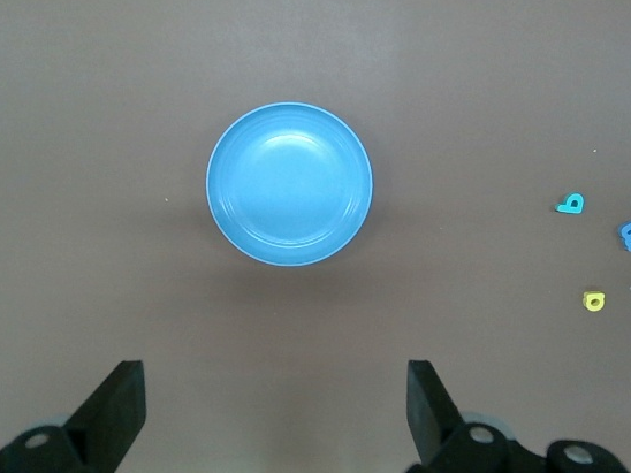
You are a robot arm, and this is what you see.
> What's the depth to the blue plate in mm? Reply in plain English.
The blue plate sits about 549 mm away.
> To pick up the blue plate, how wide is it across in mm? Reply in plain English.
It's about 197 mm across.
